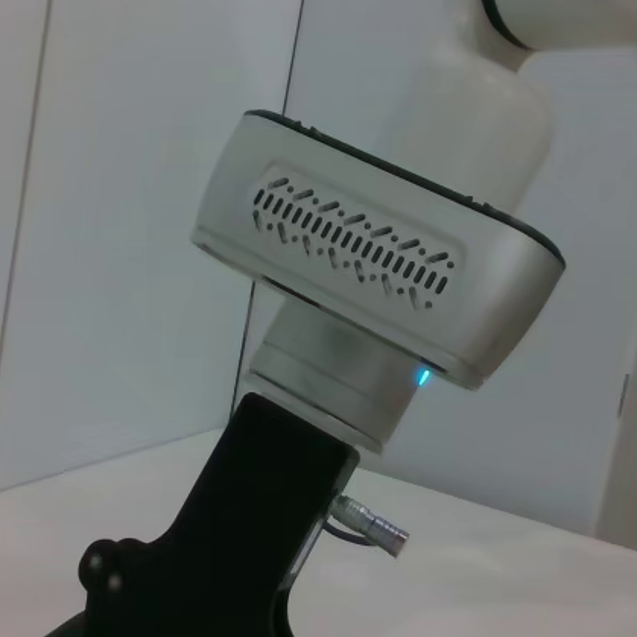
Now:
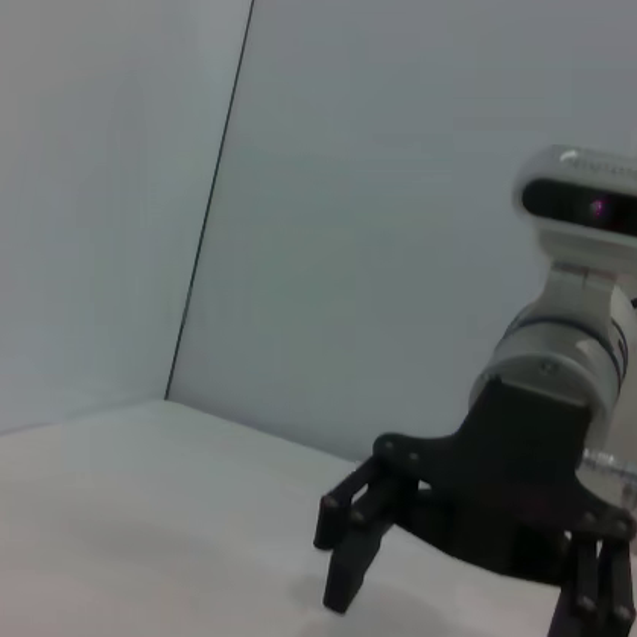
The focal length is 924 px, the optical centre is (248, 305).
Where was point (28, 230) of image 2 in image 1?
[92, 276]
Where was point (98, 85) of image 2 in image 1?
[151, 137]
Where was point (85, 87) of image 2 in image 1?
[140, 139]
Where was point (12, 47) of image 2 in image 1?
[72, 110]
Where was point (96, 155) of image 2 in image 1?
[153, 202]
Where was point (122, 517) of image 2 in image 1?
hidden
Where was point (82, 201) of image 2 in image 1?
[142, 245]
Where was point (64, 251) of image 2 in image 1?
[127, 293]
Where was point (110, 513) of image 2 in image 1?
hidden
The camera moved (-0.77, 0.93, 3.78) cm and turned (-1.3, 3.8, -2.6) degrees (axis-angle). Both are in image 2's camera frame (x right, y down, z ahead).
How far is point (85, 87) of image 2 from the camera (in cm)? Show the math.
Same point in image 1: (140, 139)
Lens distortion: small
Without the rotation = (140, 139) rotated by (1.3, -3.8, 2.6) degrees = (85, 109)
Shift in y = 109 - 87 = 22 px
Pixels from centre = 109 - 305 = -196 px
Depth = (focal length × move down - pixels from centre × move ahead) / shift = (924 × 0.93 - (-196) × 3.78) / 22 = (859.32 - (-740.88)) / 22 = 1600.2 / 22 = 72.7 cm
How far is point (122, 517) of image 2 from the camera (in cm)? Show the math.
Same point in image 1: hidden, so can't triangulate
Depth by eye ≈ 63.6 cm
